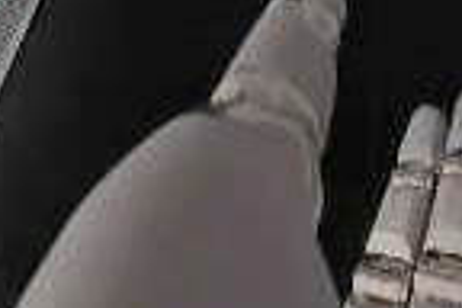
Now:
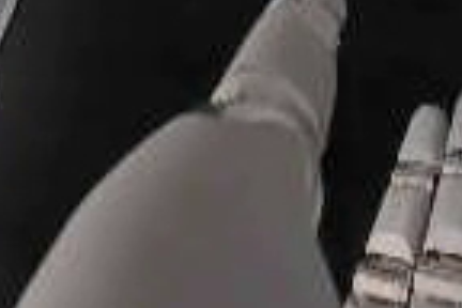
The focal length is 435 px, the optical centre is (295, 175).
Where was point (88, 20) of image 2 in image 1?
[100, 48]
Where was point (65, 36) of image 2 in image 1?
[77, 62]
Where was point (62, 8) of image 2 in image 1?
[74, 33]
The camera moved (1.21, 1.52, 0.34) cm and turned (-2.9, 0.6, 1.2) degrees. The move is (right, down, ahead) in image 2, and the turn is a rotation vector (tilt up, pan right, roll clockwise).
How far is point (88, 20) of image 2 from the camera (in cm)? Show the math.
Same point in image 1: (100, 48)
Lens distortion: too large to triangulate
Depth by eye ≈ 122.6 cm
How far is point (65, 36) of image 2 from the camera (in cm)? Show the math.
Same point in image 1: (77, 62)
Lens distortion: too large to triangulate
Depth by eye ≈ 124.6 cm
